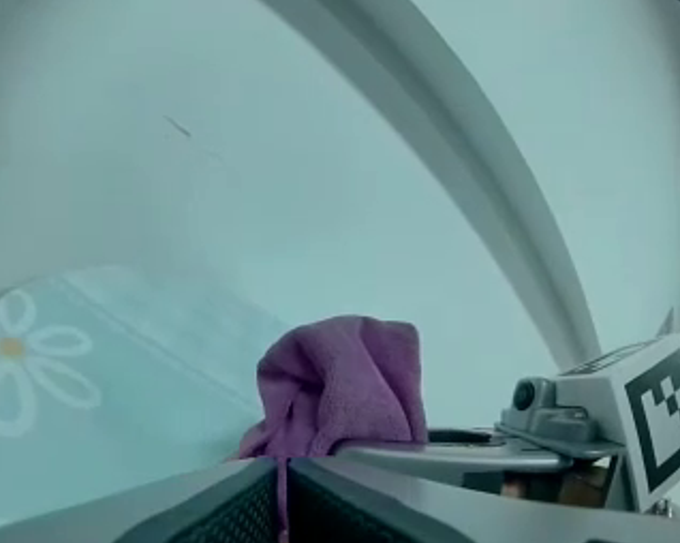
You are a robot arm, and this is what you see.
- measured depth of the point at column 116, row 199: 22.8 inches
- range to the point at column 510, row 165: 32.8 inches
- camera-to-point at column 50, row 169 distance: 19.8 inches
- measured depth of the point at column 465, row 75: 26.3 inches
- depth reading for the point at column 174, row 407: 10.1 inches
